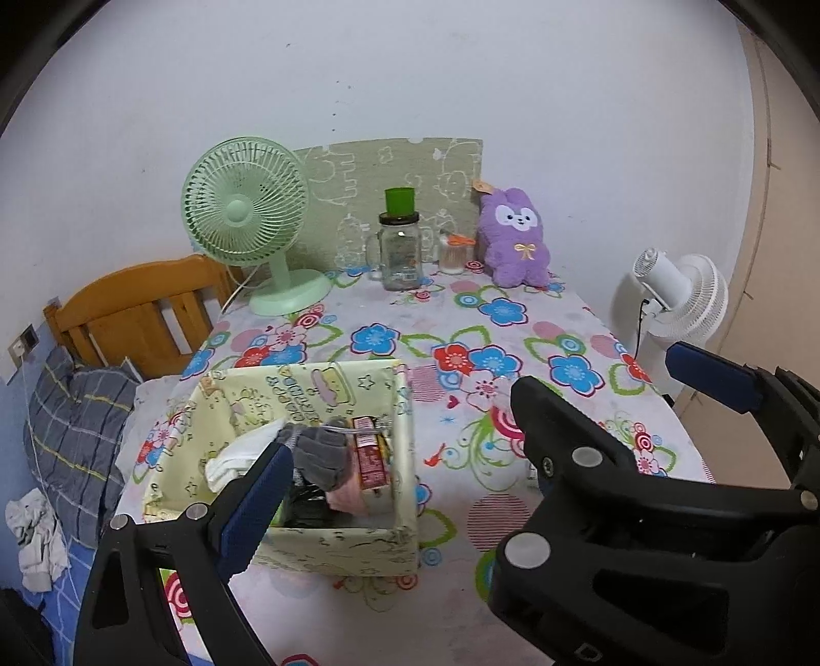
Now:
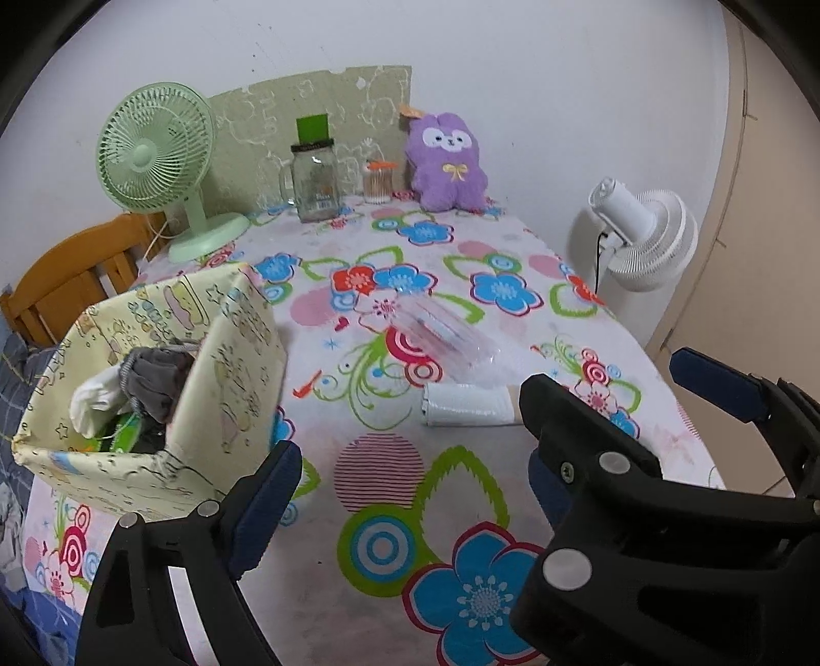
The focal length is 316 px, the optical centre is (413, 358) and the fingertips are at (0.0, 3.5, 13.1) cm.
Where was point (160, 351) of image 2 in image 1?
[324, 431]
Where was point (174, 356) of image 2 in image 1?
[340, 437]
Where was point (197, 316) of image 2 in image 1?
[343, 397]
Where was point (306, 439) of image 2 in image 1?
[442, 500]
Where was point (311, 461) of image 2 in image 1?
[449, 517]
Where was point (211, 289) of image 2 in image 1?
[363, 377]
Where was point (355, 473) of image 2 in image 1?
[483, 524]
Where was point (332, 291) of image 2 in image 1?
[438, 370]
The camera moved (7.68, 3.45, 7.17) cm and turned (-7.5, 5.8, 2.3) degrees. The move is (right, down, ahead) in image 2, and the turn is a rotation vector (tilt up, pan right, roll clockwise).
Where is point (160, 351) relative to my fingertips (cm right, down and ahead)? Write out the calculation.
Match in image 1: (324, 431)
Lens distortion: too large to triangulate
Depth: about 15.9 cm
Right of the camera: about -16.8 cm
Down from the camera: about -0.4 cm
From the fingertips = (right, down, depth) - fingertips = (-16.8, -0.4, 15.9) - (0.0, 3.5, 13.1) = (-16.8, -3.9, 2.8) cm
If I closed now, would that point be between the fingertips? no
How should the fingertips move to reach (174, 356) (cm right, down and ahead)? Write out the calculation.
Match in image 1: (340, 437)
Lens distortion: too large to triangulate
Depth: about 16.2 cm
Right of the camera: about -15.5 cm
Down from the camera: about -0.1 cm
From the fingertips = (right, down, depth) - fingertips = (-15.5, -0.1, 16.2) - (0.0, 3.5, 13.1) = (-15.5, -3.6, 3.1) cm
If I closed now, would that point be between the fingertips? no
